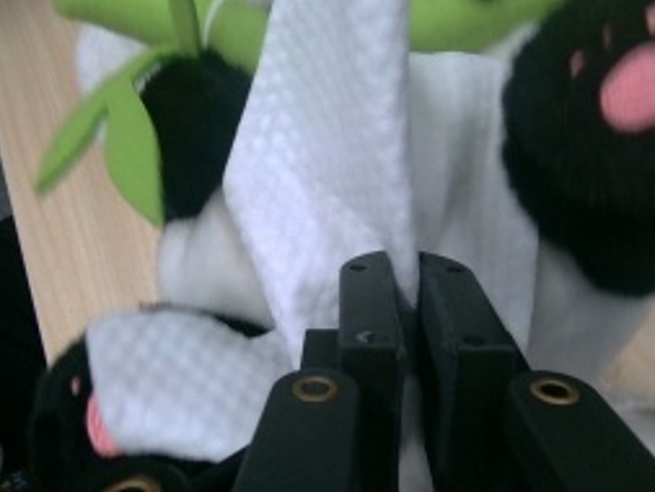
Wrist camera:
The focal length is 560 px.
Operator: the spot at pixel (29,22) further than 200 mm from cam
Robot: yes
Operator: What distance separates the spot at pixel (29,22) from the white textured wet wipe at (327,141)? Reply in plain English.
Robot: As the crow flies, the spot at pixel (29,22) to the white textured wet wipe at (327,141) is 281 mm.
Operator: How far away does the white textured wet wipe at (327,141) sit from the point where this was shot? Reply in plain English.
Robot: In camera coordinates, the white textured wet wipe at (327,141) has a depth of 108 mm.
Operator: distance the spot at pixel (34,192) and the spot at pixel (314,423)
Reply in plain English.
Robot: The distance from the spot at pixel (34,192) to the spot at pixel (314,423) is 240 mm.
Operator: Looking from the camera, how much further away is the spot at pixel (11,322) than the spot at pixel (314,423)? Reply in plain English.
Robot: The depth gap between the spot at pixel (314,423) and the farther spot at pixel (11,322) is 279 mm.
Operator: How far away does the spot at pixel (399,262) sit from the point where this was shot? Reply in plain English.
Robot: From the viewpoint of this photo, the spot at pixel (399,262) is 104 mm away.
Operator: From the camera's point of view, is the spot at pixel (260,436) or the spot at pixel (34,192) farther away? Reply in plain English.
Robot: Of the pair the spot at pixel (34,192) and the spot at pixel (260,436), the one farther out is the spot at pixel (34,192).
